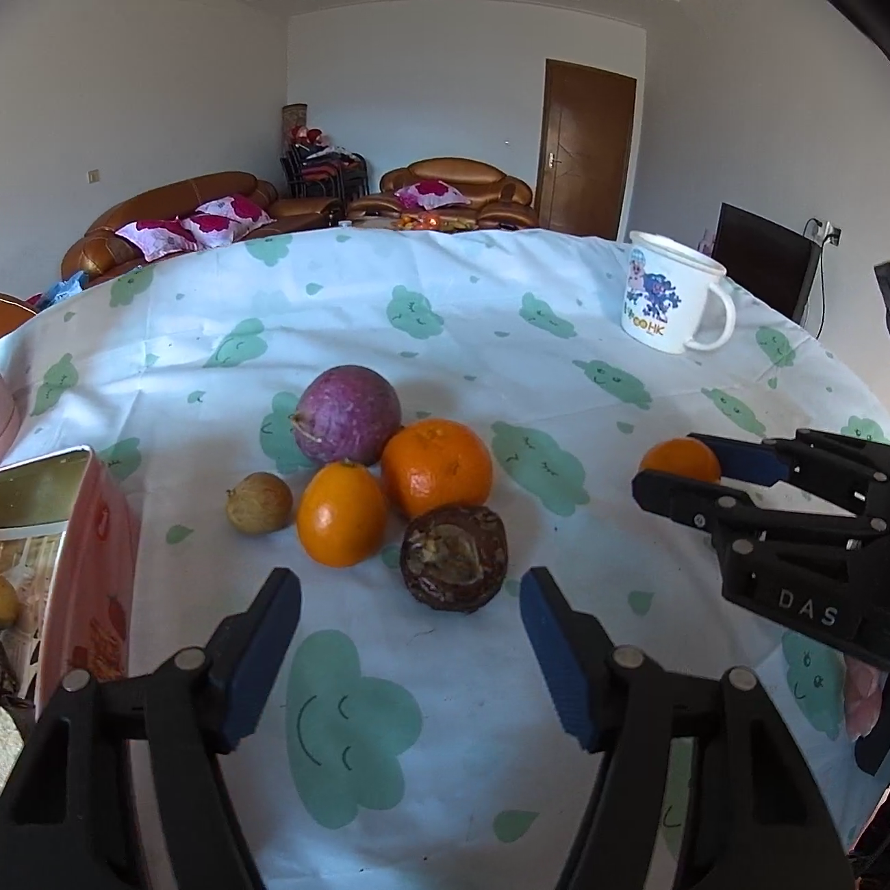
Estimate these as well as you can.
The true width of the dark fruit is 0.038 meters.
